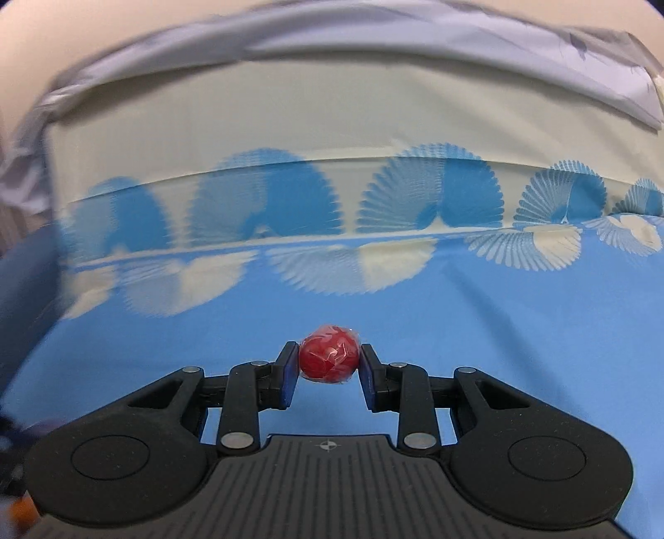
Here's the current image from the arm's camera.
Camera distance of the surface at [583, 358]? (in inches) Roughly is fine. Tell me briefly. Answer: Roughly 9 inches.
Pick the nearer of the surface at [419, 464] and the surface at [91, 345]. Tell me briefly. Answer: The surface at [419, 464] is closer to the camera.
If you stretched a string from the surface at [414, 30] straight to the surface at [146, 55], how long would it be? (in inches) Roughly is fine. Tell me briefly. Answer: 18 inches
